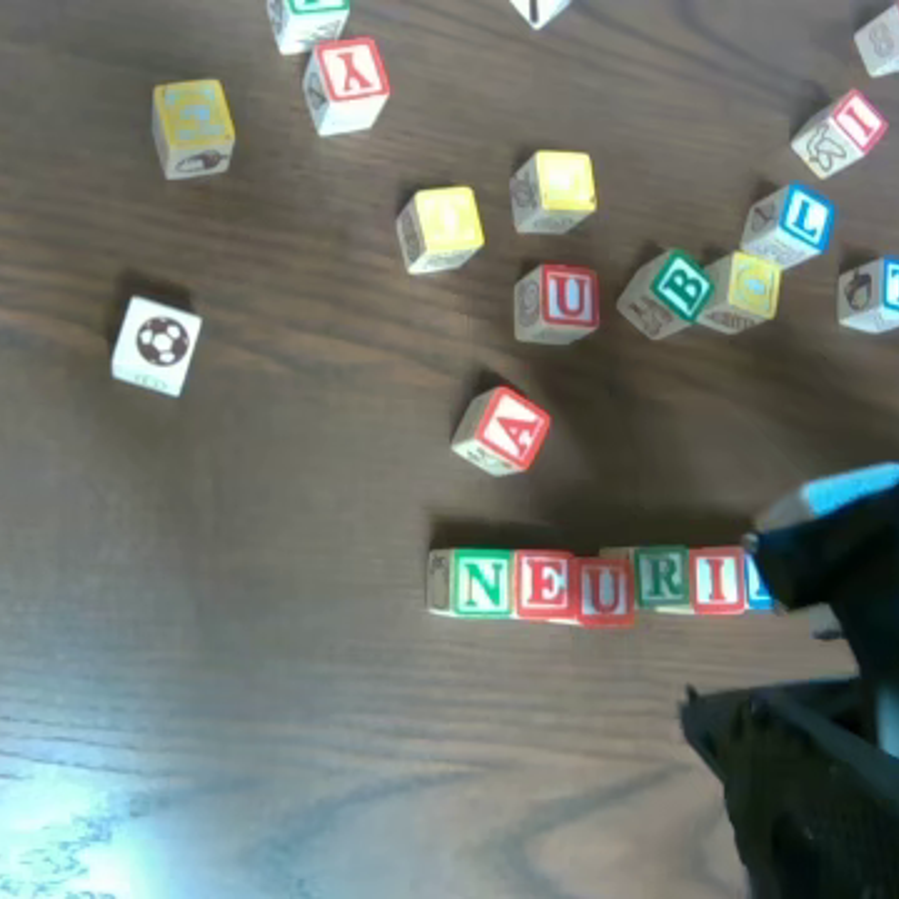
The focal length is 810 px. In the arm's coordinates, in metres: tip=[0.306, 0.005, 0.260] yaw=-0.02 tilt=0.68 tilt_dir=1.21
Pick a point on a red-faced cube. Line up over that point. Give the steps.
Red-faced cube: pixel (555, 295)
Going straight down, the gripper lands at: (172, 635)
Gap right in the image: about 0.171 m
Gap up in the image: about 0.158 m
Image right, in the arm's axes = (cos(yaw), sin(yaw)) = (cos(-0.02), sin(-0.02)) = (1.000, -0.020)
Image up, in the arm's axes = (-sin(yaw), cos(yaw)) = (0.020, 1.000)
Move = gap right * image right + gap up * image up = 0.171 * (1.000, -0.020) + 0.158 * (0.020, 1.000) = (0.174, 0.155) m
New position = tip + move = (0.306, 0.005) + (0.174, 0.155) = (0.480, 0.160) m
Length of the move = sqrt(0.174^2 + 0.155^2) = 0.233 m
Lined up to begin with (within 0.02 m)? 0.233 >= 0.02, so no
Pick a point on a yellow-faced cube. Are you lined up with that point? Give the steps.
Yellow-faced cube: pixel (438, 223)
Going straight down, the gripper lands at: (172, 635)
Gap right in the image: about 0.111 m
Gap up in the image: about 0.188 m
Image right, in the arm's axes = (cos(yaw), sin(yaw)) = (cos(-0.02), sin(-0.02)) = (1.000, -0.020)
Image up, in the arm's axes = (-sin(yaw), cos(yaw)) = (0.020, 1.000)
Move = gap right * image right + gap up * image up = 0.111 * (1.000, -0.020) + 0.188 * (0.020, 1.000) = (0.115, 0.186) m
New position = tip + move = (0.306, 0.005) + (0.115, 0.186) = (0.421, 0.191) m
Length of the move = sqrt(0.115^2 + 0.186^2) = 0.219 m
Lined up (within 0.02 m)? 0.219 >= 0.02, so no
